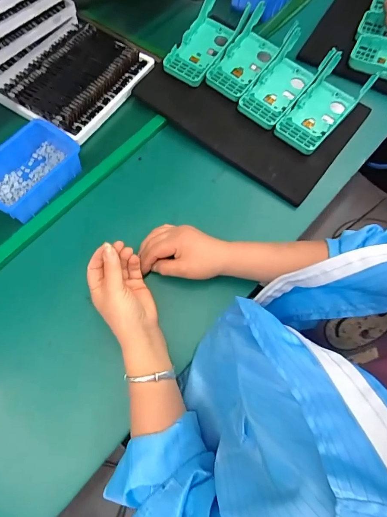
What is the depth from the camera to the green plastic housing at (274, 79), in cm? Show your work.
Opposite edges: (300, 29), (239, 111)
True size parallel to the image plane ≈ 17.5 cm
Size in the image = √((300 − 239)² + (111 − 29)²) = 102 px
Focal length ≈ 320 px
Depth = focal length × true size ÷ size in the image = 320 × 17.5 ÷ 102 = 54.9 cm
